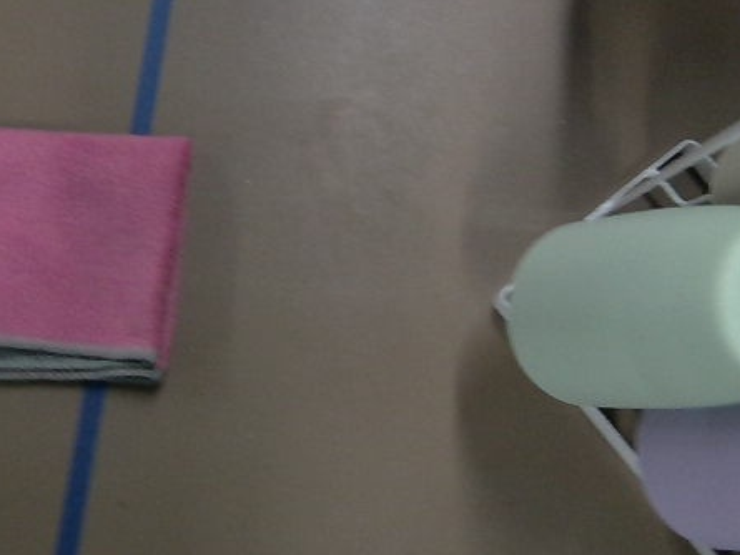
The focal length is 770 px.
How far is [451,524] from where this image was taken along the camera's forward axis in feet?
1.185

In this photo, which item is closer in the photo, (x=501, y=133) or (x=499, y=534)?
(x=499, y=534)

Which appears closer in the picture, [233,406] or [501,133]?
[233,406]

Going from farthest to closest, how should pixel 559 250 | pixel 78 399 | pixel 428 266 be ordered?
pixel 428 266 → pixel 78 399 → pixel 559 250

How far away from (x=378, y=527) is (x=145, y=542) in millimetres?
106

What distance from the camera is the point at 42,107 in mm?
373

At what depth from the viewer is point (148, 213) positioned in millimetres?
355

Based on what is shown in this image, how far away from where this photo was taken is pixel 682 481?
293mm

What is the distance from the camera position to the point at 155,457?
1.151ft

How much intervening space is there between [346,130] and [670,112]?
17.4 cm

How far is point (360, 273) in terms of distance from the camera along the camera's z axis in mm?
376

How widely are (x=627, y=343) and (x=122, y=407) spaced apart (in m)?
0.226

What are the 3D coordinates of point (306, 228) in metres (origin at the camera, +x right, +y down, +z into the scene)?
(-0.031, -0.024, 0.378)

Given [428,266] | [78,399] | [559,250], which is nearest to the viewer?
[559,250]

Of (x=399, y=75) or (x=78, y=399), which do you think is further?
(x=399, y=75)

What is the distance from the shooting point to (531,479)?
0.369 metres

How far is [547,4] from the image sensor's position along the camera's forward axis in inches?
16.27

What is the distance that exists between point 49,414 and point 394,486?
0.534ft

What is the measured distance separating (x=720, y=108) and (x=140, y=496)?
0.355 metres

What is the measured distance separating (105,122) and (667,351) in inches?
10.96

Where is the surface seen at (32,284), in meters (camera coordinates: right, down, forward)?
(-0.152, 0.003, 0.344)

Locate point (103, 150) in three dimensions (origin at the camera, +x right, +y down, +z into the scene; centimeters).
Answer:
(-12.5, -6.0, 35.7)

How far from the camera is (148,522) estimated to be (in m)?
0.346
